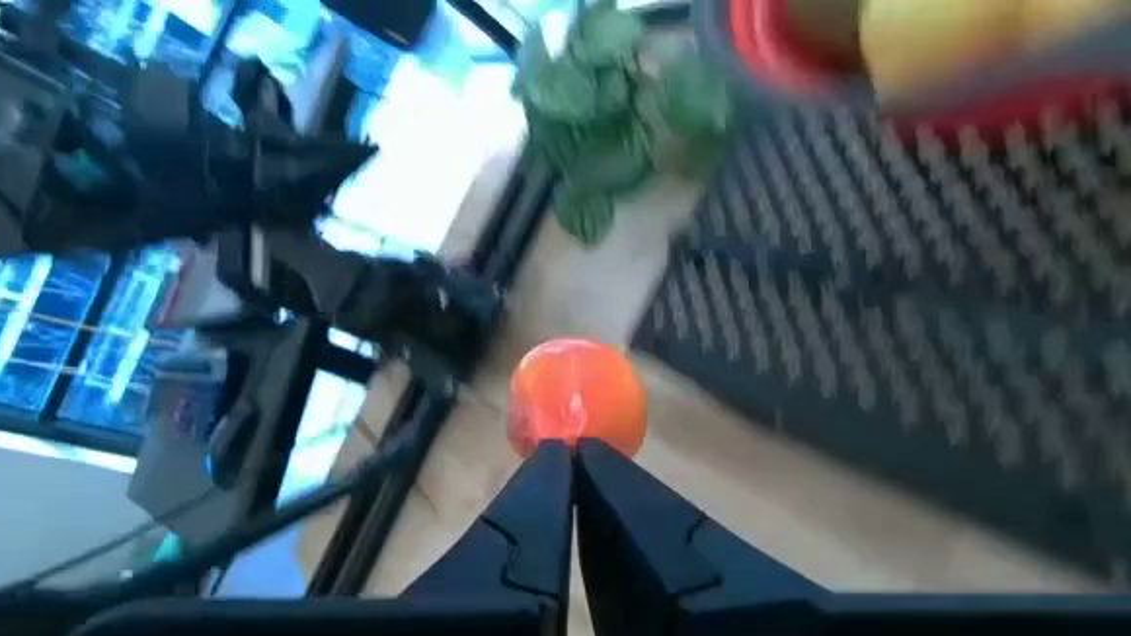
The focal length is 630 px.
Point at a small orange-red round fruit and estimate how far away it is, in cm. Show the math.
Pixel: (578, 393)
Edges: (511, 397), (644, 397)
Apparent size = 644 − 511 = 133 px
Actual size ≈ 2.9 cm
Depth = focal length × actual size / apparent size = 630 × 2.9 / 133 = 13.7 cm
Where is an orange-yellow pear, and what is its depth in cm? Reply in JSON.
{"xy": [929, 38], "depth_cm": 20.3}
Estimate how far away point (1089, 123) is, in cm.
21.6
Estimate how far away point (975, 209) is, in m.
0.233
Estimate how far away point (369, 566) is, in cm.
68.4
